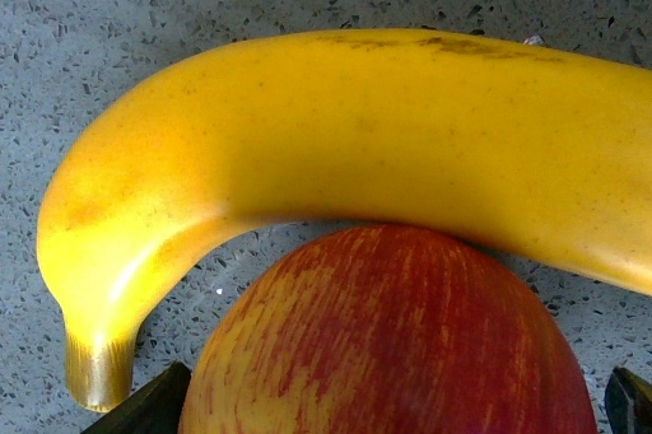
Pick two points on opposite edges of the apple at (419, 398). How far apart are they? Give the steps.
True size ≈ 6.3 cm
Endpoints: (186, 398), (588, 398)
Size in the image = 588 - 186 = 402 px
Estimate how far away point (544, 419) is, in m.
0.068
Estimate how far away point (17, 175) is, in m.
0.169
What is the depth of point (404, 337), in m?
0.069
